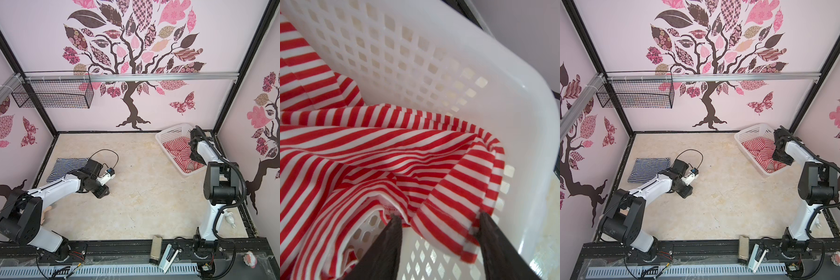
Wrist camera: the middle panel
Looking at this frame, should the TCP go left to align with the white basket at (525, 109)? (Y/N) N
Self-check: in my camera frame, up or down to aim at the white basket at (525, 109)? Head up to aim at the white basket at (525, 109).
How far ahead of the fingertips, along the gripper's axis, is the white basket at (525, 109)? Roughly 0.026 m.
